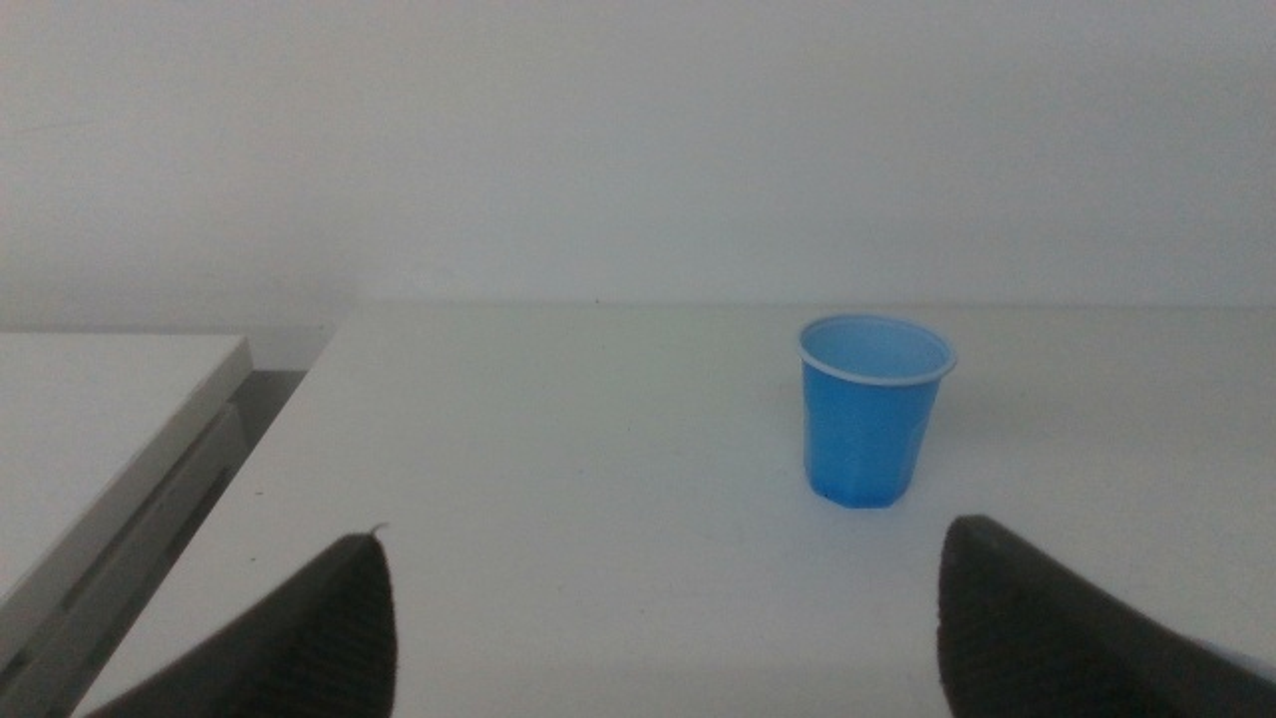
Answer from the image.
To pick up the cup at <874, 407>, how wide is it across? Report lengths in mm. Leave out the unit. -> 56
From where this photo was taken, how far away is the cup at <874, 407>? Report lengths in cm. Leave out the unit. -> 39.5
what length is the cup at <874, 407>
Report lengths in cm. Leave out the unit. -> 9.4
